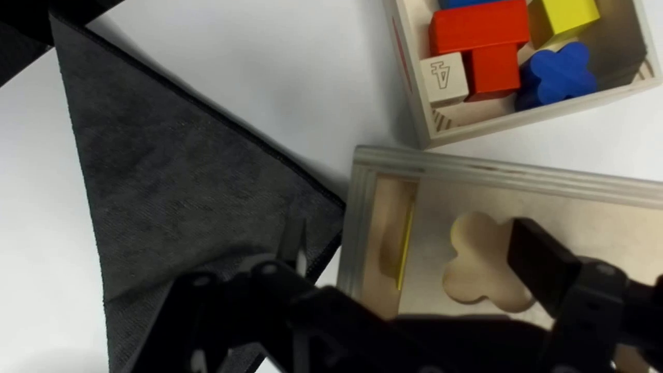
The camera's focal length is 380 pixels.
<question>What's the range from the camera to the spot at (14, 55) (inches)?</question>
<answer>12.8 in</answer>
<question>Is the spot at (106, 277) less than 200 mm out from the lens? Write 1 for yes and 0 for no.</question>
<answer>0</answer>
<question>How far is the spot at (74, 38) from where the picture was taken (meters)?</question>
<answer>0.291 m</answer>
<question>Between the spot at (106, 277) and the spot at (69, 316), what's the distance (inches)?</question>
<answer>2.1 in</answer>
